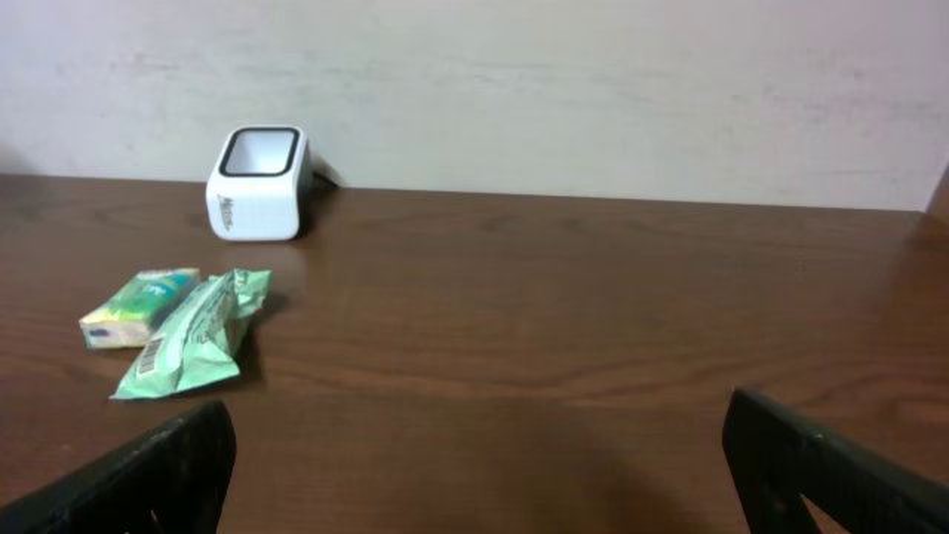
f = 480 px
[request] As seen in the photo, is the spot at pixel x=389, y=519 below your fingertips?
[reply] Yes.
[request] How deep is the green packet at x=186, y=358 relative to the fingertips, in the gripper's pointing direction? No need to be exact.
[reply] 17 cm.
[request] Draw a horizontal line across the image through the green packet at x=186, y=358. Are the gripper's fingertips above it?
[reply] No.
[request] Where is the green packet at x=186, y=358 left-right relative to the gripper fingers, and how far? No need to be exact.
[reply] 18 cm left.
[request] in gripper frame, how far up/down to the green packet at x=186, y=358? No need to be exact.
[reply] 11 cm down.
